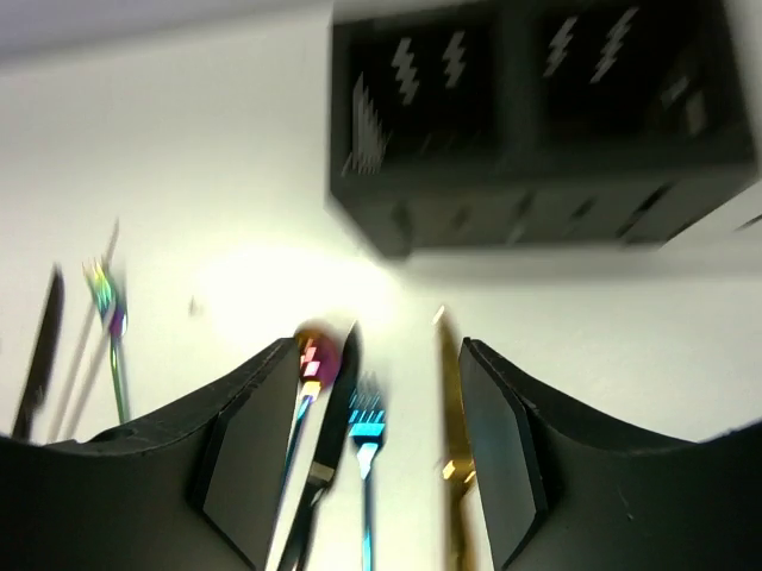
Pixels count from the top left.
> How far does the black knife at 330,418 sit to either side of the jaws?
Estimate: 3.3 cm to the left.
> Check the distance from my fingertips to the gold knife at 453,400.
The gold knife at 453,400 is 18.8 cm away.
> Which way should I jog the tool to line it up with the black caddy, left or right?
I'd say right.
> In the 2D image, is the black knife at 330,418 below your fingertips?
Yes.
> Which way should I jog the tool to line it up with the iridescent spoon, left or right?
For the iridescent spoon, it's left.
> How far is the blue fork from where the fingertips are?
Roughly 19.8 cm.
